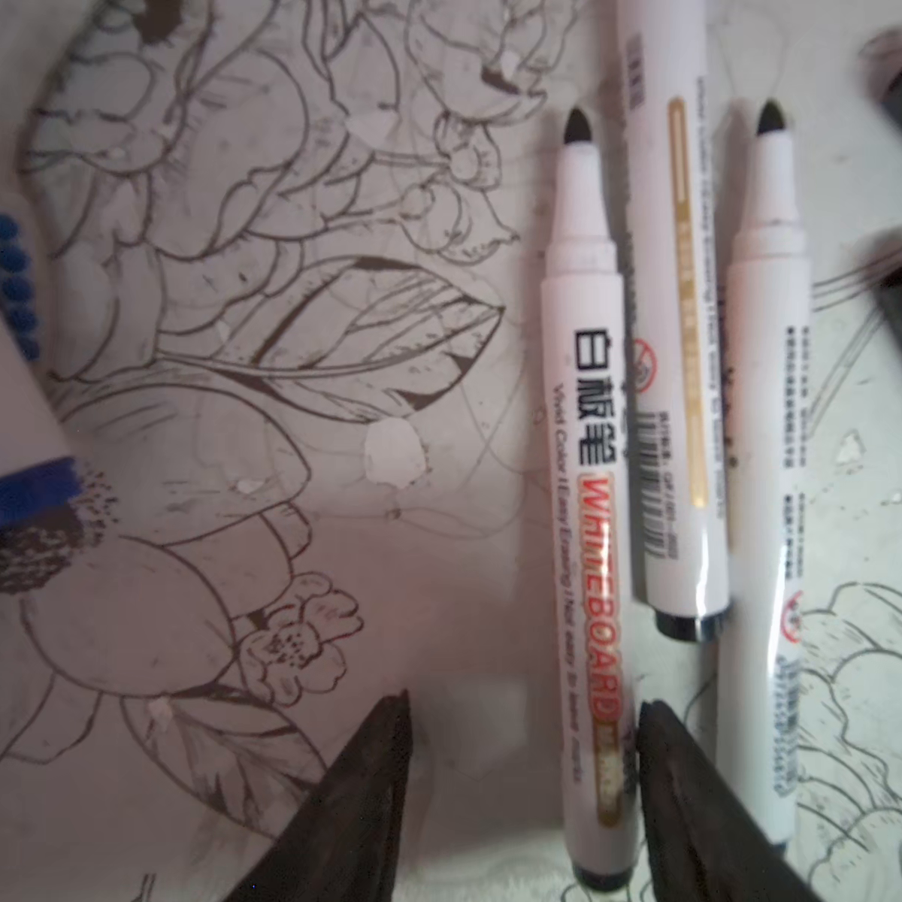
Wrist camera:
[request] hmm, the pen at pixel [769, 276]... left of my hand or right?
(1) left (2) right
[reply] (2)
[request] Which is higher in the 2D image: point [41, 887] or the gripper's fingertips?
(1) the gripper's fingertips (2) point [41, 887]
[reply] (1)
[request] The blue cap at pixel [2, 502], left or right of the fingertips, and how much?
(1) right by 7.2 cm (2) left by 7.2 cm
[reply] (2)
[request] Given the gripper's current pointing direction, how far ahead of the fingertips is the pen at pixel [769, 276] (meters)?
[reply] 0.024 m
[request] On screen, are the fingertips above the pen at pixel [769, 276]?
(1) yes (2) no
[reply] (2)
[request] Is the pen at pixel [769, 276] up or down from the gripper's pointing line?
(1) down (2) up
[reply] (2)
